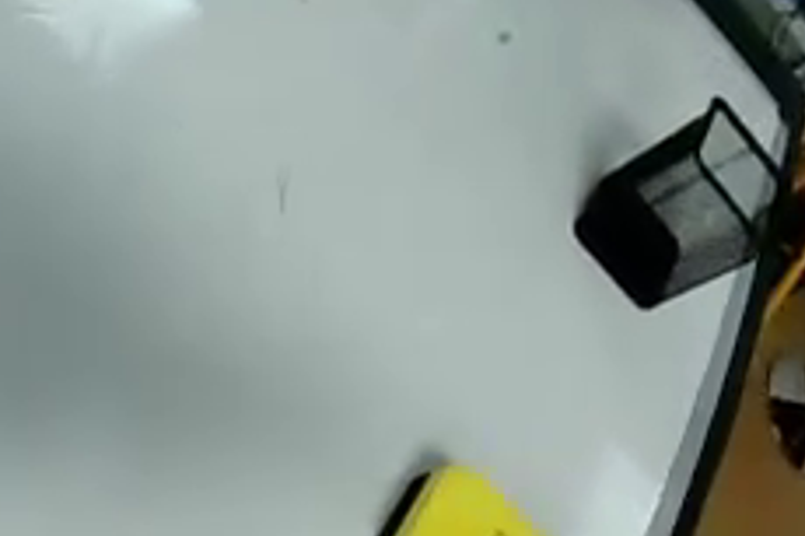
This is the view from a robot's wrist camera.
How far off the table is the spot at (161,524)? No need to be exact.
Measured up from the table, the spot at (161,524) is at 0 cm.
